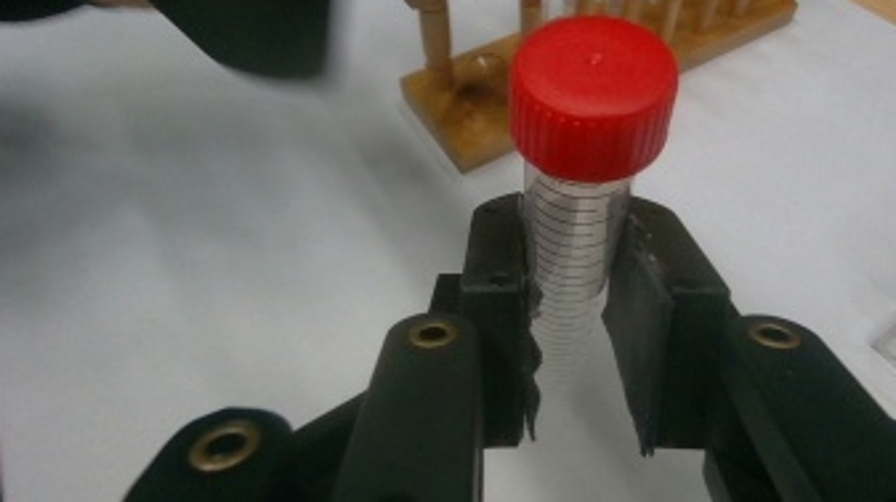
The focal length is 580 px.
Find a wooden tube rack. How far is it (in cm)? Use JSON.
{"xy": [711, 9], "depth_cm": 32.0}
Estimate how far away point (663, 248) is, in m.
0.08
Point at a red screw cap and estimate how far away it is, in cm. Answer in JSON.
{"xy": [594, 75], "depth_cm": 6.5}
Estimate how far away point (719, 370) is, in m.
0.07
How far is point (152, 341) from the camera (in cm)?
23.2
